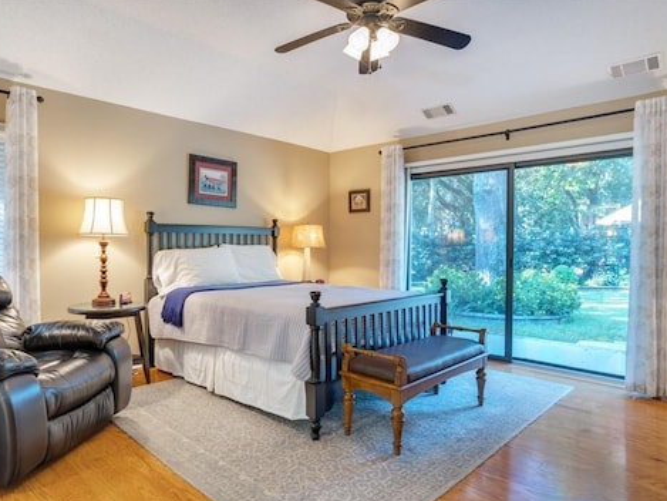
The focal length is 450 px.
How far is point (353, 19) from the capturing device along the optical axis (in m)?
2.56

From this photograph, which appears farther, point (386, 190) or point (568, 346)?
point (386, 190)

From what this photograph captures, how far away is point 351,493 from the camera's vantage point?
6.98ft

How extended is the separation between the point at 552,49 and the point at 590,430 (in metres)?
2.84

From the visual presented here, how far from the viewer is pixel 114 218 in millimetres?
3547

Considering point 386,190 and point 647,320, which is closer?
point 647,320

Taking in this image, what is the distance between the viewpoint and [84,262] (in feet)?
12.4

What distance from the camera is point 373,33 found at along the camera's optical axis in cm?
262

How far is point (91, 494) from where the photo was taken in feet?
6.60

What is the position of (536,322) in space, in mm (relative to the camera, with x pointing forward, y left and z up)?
(4697, -2033, -723)

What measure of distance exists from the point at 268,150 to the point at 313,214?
1.09 m

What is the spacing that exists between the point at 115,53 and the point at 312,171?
2.90 m

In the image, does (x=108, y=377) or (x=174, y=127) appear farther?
(x=174, y=127)

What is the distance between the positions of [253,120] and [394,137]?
1710 millimetres

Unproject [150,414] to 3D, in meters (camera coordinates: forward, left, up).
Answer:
(2.96, 1.26, -1.12)

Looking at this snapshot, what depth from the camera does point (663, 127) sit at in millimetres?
3753

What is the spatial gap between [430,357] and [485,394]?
1.13 m

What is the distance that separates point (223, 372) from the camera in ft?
10.9

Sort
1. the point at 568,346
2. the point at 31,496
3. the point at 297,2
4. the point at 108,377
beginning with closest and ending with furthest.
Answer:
the point at 31,496 < the point at 108,377 < the point at 297,2 < the point at 568,346

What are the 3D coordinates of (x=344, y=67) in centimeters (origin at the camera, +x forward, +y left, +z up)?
(435, -10, 177)

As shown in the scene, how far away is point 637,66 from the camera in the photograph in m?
3.72

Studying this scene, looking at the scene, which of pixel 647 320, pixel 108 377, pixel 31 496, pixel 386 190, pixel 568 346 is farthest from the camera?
pixel 386 190

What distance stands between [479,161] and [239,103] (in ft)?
8.67
